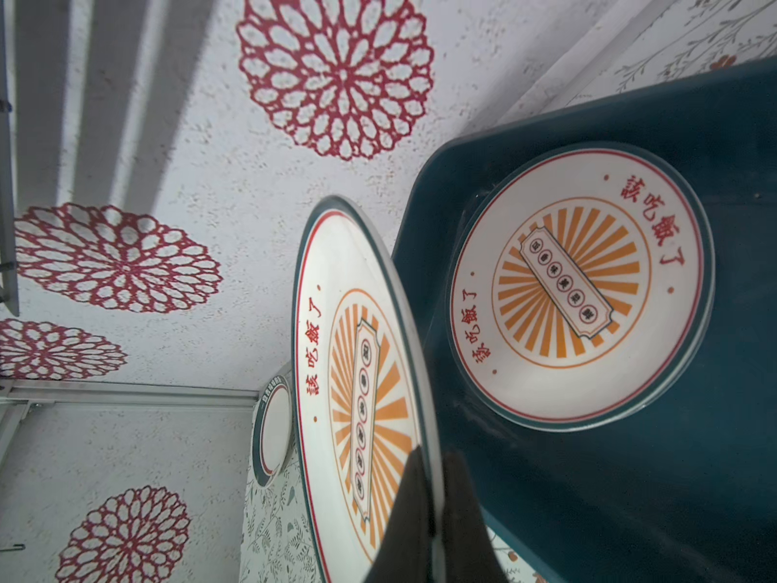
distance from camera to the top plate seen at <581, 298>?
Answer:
The top plate seen at <581, 298> appears at a camera distance of 8.2 in.
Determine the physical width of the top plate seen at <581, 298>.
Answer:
The top plate seen at <581, 298> is roughly 6.8 in across.
